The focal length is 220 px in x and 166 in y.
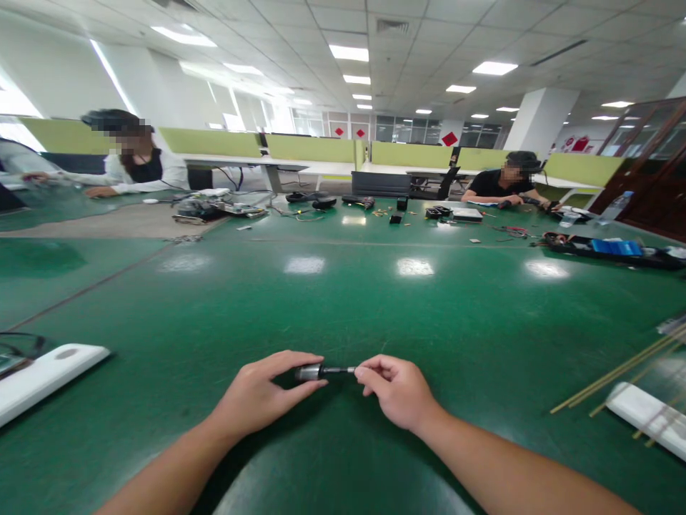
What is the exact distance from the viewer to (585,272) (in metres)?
0.564

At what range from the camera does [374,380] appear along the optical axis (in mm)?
285

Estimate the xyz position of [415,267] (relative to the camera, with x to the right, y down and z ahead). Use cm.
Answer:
(22.7, 4.2, 65.3)

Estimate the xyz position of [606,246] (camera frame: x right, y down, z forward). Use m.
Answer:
(0.999, -0.056, 0.643)

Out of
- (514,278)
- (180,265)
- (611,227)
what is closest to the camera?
(514,278)

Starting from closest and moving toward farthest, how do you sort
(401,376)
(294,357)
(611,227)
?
(401,376), (294,357), (611,227)

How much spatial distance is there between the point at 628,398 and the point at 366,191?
161.1 centimetres

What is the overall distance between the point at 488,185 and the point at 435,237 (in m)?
1.078

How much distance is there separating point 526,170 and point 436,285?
1299mm

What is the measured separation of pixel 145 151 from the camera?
1621 mm

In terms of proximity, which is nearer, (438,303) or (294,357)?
(294,357)

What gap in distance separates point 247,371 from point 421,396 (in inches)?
8.64

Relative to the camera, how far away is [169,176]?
1.681 metres

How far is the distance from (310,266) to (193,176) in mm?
1960

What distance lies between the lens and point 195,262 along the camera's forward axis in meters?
0.763

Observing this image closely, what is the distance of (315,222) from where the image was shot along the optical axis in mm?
1086

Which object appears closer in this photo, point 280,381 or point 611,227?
point 280,381

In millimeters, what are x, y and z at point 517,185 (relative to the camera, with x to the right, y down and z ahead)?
(1231, -682, 1338)

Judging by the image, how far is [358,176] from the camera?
1554 mm

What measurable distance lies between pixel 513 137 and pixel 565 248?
6.679 meters

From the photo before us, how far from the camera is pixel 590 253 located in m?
0.646

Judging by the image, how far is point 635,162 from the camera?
2.602 m
